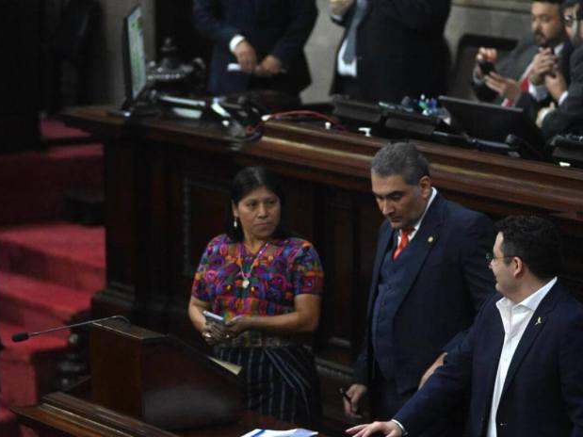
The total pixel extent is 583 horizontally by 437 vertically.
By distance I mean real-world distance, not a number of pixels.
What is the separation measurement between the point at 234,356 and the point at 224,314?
19cm

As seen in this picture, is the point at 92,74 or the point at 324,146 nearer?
the point at 324,146

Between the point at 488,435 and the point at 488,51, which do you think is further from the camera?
the point at 488,51

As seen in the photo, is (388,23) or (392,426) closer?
(392,426)

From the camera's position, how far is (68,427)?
841cm

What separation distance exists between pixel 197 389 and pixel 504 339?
87 cm

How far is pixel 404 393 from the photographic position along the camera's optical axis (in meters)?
9.41

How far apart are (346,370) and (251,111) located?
146 centimetres

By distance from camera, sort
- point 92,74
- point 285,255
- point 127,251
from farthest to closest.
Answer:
point 92,74 > point 127,251 > point 285,255

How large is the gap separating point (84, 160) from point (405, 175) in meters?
9.38

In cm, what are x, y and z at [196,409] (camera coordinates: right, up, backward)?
(-27, -53, -835)

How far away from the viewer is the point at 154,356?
8250mm

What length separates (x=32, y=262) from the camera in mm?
16048

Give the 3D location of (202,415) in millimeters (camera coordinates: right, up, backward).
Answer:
(-250, -551, -8375)

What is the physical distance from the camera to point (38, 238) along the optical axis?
16.5 m

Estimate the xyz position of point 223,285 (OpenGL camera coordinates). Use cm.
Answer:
(-23, -22, -998)

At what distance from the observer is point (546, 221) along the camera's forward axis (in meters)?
8.13

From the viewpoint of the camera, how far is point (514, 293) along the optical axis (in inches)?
318

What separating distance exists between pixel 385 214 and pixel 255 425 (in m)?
0.94

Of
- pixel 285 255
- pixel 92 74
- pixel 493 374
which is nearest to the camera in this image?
pixel 493 374

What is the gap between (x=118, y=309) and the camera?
14.0m

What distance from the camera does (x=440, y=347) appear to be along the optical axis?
931cm

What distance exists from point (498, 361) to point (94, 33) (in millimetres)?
12367
